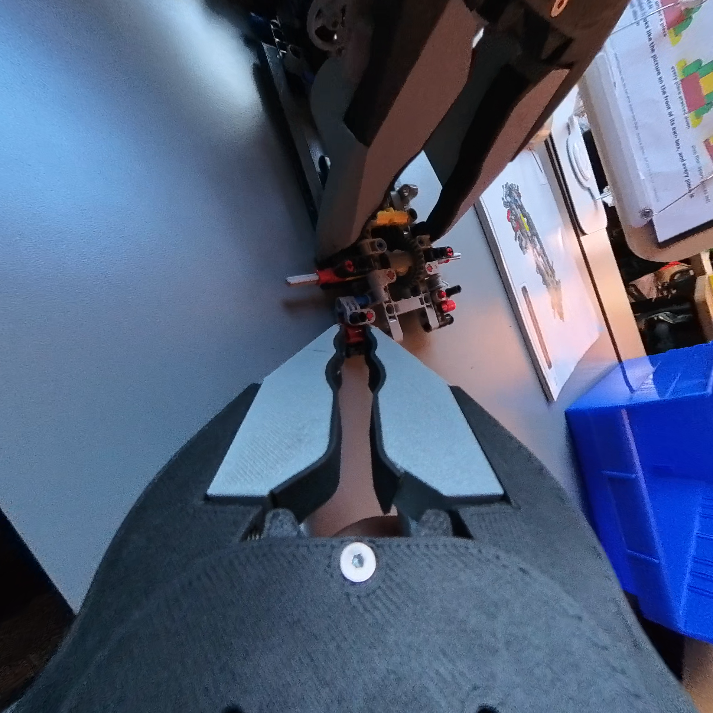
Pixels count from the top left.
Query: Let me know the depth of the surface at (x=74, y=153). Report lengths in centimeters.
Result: 10.6
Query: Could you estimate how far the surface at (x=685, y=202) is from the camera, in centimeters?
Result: 35.8
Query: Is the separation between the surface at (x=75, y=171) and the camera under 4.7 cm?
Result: no
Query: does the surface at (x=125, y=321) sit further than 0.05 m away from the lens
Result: yes
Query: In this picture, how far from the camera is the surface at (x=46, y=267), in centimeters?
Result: 9.7
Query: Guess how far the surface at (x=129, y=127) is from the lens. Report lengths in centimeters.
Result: 11.7
